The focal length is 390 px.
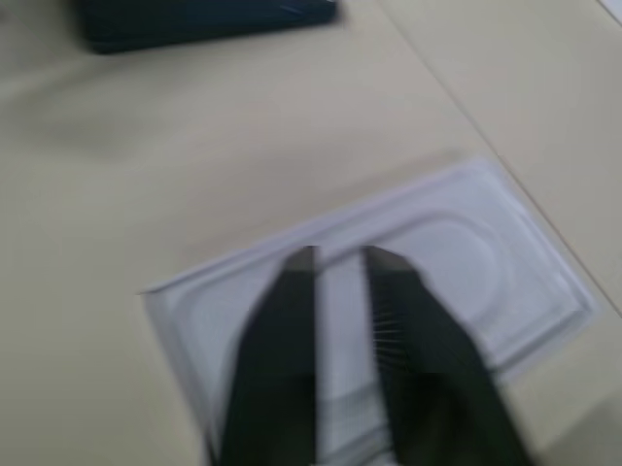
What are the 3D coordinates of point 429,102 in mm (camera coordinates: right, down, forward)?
(77, -82, 240)

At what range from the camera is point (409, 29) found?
26.6 centimetres

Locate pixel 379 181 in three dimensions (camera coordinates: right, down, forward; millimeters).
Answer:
(38, -27, 199)

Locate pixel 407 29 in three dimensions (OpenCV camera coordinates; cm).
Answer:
(7.1, -14.2, 26.5)

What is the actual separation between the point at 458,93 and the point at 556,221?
10.1cm

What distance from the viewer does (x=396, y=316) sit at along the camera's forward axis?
0.069 metres

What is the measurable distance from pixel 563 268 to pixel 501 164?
0.068 meters

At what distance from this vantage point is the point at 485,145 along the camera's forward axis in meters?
0.231

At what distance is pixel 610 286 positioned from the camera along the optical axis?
7.85 inches

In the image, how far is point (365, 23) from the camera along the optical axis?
0.257 meters

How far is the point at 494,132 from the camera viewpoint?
23.8 centimetres

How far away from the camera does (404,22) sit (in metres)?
0.269

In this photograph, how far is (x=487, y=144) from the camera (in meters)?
0.231

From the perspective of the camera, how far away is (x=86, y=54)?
196mm
